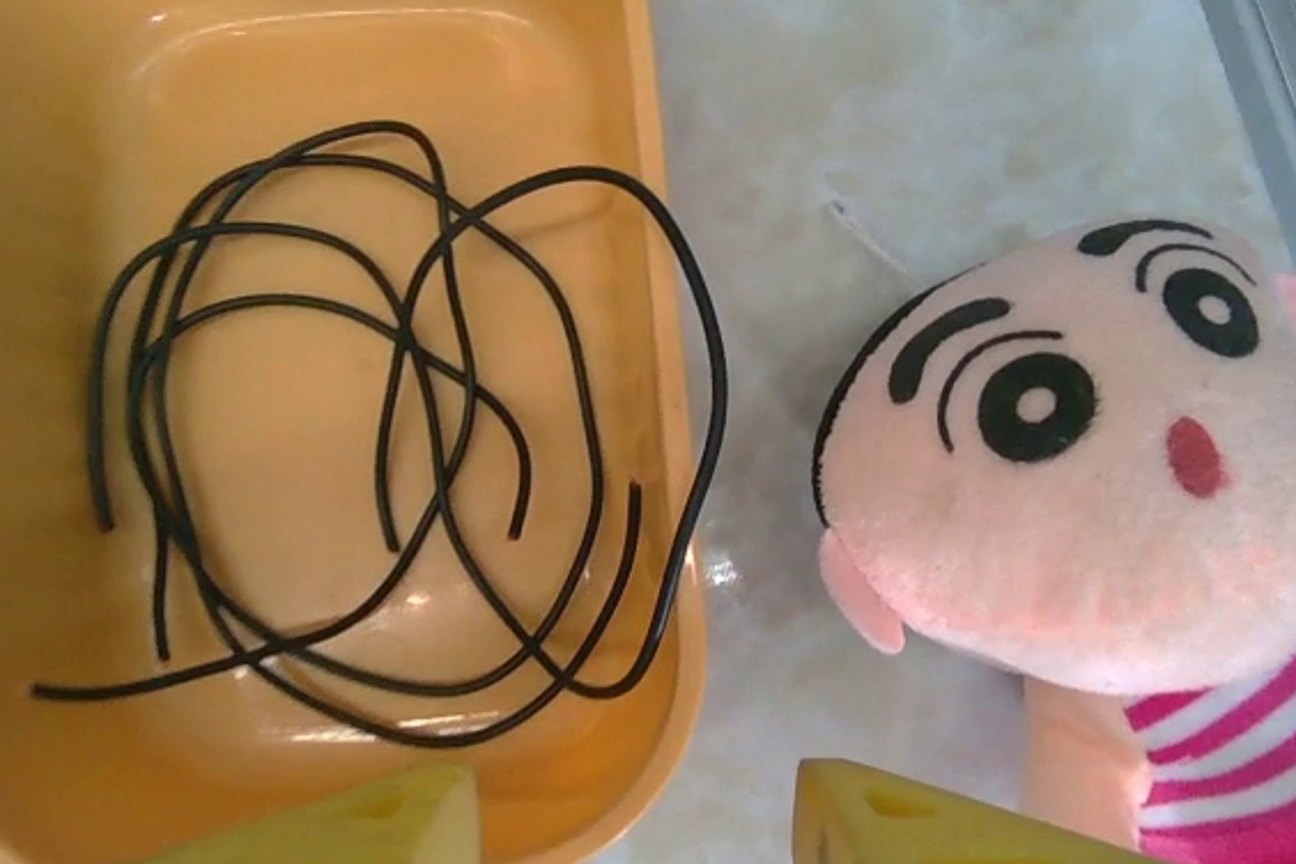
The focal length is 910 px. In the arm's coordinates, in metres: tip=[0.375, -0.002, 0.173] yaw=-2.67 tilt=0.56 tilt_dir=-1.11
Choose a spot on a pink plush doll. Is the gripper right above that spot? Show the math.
Pink plush doll: at (1092, 499)
Going straight down, the gripper lands at: (630, 673)
Gap right in the picture ≈ 0.087 m
Gap up in the picture ≈ 0.036 m
Picture right, in the arm's axes = (cos(yaw), sin(yaw)) = (cos(-2.67), sin(-2.67)) = (-0.891, -0.454)
Picture up, in the arm's axes = (-sin(yaw), cos(yaw)) = (0.454, -0.891)
Move = gap right * picture right + gap up * picture up = 0.087 * (-0.891, -0.454) + 0.036 * (0.454, -0.891) = (-0.061, -0.072) m
Target = tip + move = (0.375, -0.002) + (-0.061, -0.072) = (0.314, -0.074) m
Length of the move = sqrt((-0.061)^2 + (-0.072)^2) = 0.094 m
Lined up (within 0.02 m)? 0.094 >= 0.02, so no
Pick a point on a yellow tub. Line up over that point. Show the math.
Yellow tub: at (35, 775)
Going straight down, the gripper lands at: (630, 673)
Gap right in the picture ≈ -0.130 m
Gap up in the picture ≈ -0.022 m
Picture right, in the arm's axes = (cos(yaw), sin(yaw)) = (cos(-2.67), sin(-2.67)) = (-0.891, -0.454)
Picture up, in the arm's axes = (-sin(yaw), cos(yaw)) = (0.454, -0.891)
Move = gap right * picture right + gap up * picture up = -0.130 * (-0.891, -0.454) + (-0.022) * (0.454, -0.891) = (0.106, 0.079) m
Target = tip + move = (0.375, -0.002) + (0.106, 0.079) = (0.481, 0.077) m
Length of the move = sqrt(0.106^2 + 0.079^2) = 0.132 m
Already lined up (within 0.02 m)? 0.132 >= 0.02, so no
